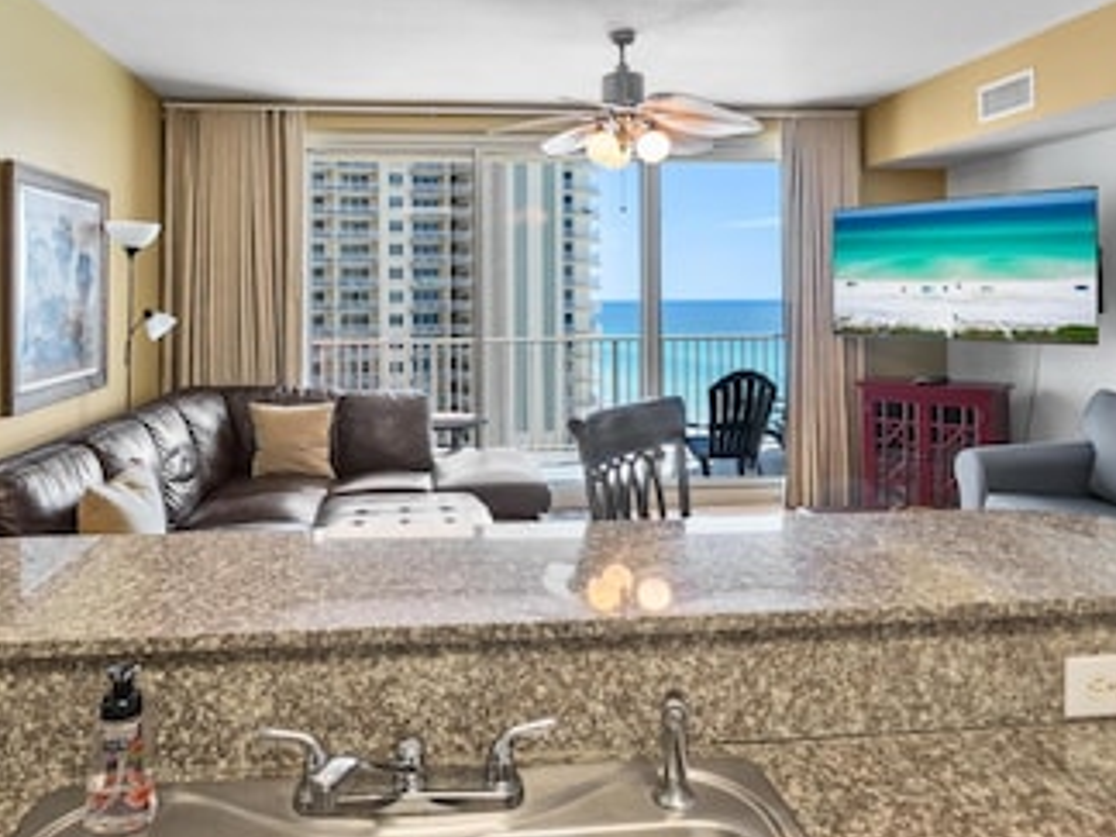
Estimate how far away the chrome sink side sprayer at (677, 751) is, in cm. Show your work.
Opposite edges: (675, 689), (674, 811)
Actual size ≈ 12.8 cm
Apparent size = √((675 - 674)² + (811 - 689)²) = 122 px
Focal length ≈ 900 px
Distance = focal length × actual size / apparent size = 900 × 12.8 / 122 = 94.4 cm
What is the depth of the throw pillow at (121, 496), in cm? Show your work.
Opposite edges: (76, 508), (165, 508)
Actual size ≈ 27.0 cm
Apparent size = 165 - 76 = 89 px
Distance = focal length × actual size / apparent size = 900 × 27.0 / 89 = 273.0 cm
